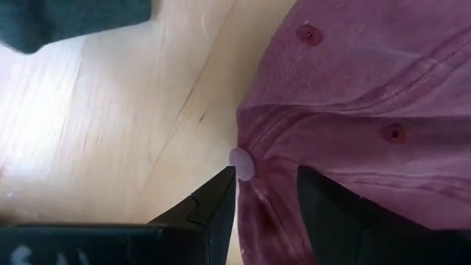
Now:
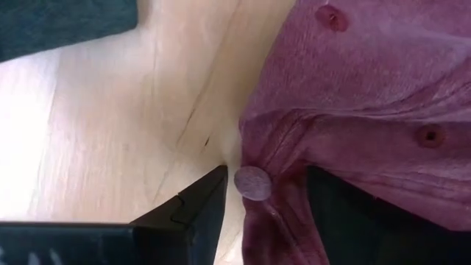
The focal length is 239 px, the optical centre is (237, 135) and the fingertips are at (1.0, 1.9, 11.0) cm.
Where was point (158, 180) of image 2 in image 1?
[159, 147]
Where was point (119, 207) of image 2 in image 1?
[126, 167]
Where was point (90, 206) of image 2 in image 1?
[102, 165]
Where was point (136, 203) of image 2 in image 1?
[140, 166]
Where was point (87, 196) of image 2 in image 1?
[100, 156]
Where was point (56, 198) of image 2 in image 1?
[74, 157]
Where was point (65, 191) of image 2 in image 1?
[82, 151]
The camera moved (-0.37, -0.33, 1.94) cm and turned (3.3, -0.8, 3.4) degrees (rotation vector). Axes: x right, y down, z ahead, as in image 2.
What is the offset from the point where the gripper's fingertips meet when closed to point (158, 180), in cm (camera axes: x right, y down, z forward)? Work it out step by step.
Same point in image 1: (159, 147)
Lens distortion: small
Without the rotation = (159, 147) rotated by (-3.3, 0.8, -3.4) degrees = (164, 165)
Parallax in y = 165 - 180 = -15 px
Pixels from centre = 165 - 135 = 30 px
Depth = (focal length * move down - pixels from centre * move ahead) / parallax = (239 * (-0.33) - 30 * 1.94) / (-15) = (-78.87 - 58.2) / (-15) = -137.07 / (-15) = 9.1 cm
Right of the camera = (x - centre x) * depth / focal length = (158 - 237) * 9.1 / 239 = -3.0 cm
Down from the camera = (y - centre y) * depth / focal length = (180 - 135) * 9.1 / 239 = 1.7 cm
From the fingertips = (right, down, depth) - fingertips = (-3.0, 1.7, 9.1) - (1.0, 1.9, 11.0) = (-4.0, -0.2, -1.9) cm
Between the fingers? maybe
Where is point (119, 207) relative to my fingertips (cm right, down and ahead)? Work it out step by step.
Same point in image 1: (126, 167)
Lens distortion: small
Without the rotation = (126, 167) rotated by (-3.3, 0.8, -3.4) degrees = (131, 187)
Parallax in y = 187 - 207 = -20 px
Pixels from centre = 187 - 135 = 52 px
Depth = (focal length * move down - pixels from centre * move ahead) / parallax = (239 * (-0.33) - 52 * 1.94) / (-20) = (-78.87 - 100.88) / (-20) = -179.75 / (-20) = 9.0 cm
Right of the camera = (x - centre x) * depth / focal length = (119 - 237) * 9.0 / 239 = -4.4 cm
Down from the camera = (y - centre y) * depth / focal length = (207 - 135) * 9.0 / 239 = 2.7 cm
From the fingertips = (right, down, depth) - fingertips = (-4.4, 2.7, 9.0) - (1.0, 1.9, 11.0) = (-5.4, 0.8, -2.0) cm
Between the fingers? no
